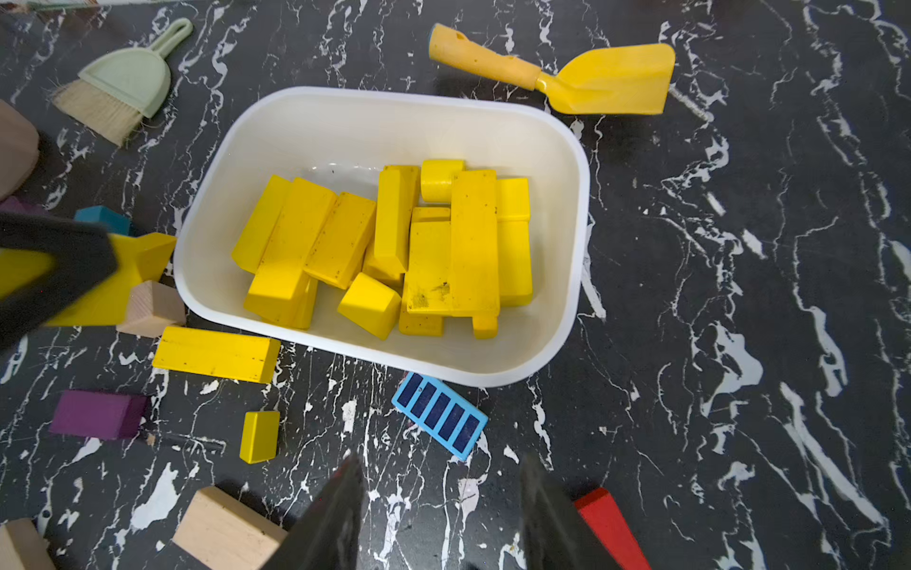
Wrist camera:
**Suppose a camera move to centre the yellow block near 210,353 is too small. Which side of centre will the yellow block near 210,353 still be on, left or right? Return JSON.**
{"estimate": "left"}

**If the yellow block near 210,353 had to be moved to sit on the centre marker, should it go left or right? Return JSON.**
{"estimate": "right"}

